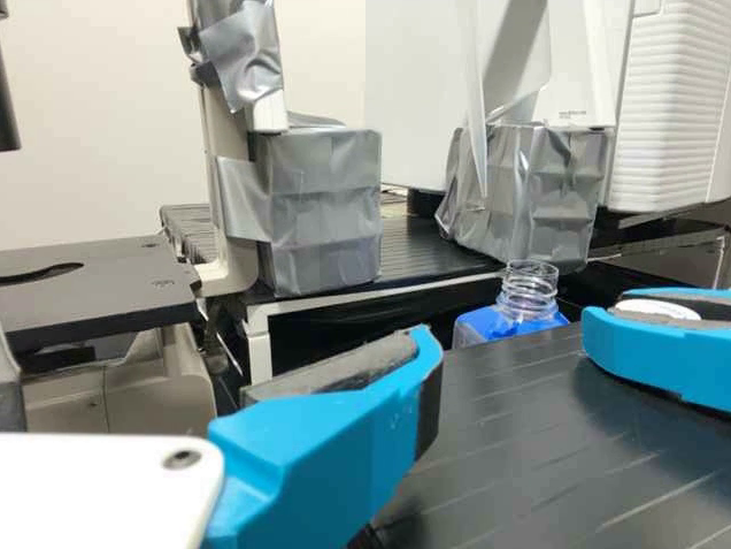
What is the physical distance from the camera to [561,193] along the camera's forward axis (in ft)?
1.391

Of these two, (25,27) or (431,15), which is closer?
(431,15)

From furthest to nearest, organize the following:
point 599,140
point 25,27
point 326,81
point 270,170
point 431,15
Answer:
point 326,81
point 25,27
point 431,15
point 599,140
point 270,170

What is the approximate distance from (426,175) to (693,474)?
498 mm

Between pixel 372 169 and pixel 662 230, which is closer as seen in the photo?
pixel 372 169

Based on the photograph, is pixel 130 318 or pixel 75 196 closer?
pixel 130 318

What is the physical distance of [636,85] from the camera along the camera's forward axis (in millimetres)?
440

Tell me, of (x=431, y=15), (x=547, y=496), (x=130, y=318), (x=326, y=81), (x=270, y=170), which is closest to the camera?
(x=547, y=496)

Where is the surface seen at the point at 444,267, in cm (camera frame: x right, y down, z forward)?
(6.9, -0.6, 44.0)

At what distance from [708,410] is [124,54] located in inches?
41.62

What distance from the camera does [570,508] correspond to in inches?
6.52

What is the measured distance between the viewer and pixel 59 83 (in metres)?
0.926

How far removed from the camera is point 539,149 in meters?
0.402

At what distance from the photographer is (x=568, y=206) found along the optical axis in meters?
0.431

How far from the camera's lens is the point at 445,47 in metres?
0.572

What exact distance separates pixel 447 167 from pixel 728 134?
0.284 m

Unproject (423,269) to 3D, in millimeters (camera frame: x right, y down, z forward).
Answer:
(50, -4, 430)

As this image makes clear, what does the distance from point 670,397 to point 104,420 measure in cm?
31.2

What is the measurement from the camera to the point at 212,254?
0.485 m

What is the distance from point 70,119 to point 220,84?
31.71 inches

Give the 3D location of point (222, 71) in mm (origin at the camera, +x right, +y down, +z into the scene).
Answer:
(-83, -118, 295)

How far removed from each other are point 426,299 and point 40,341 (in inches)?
11.09

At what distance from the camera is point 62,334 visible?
255 millimetres
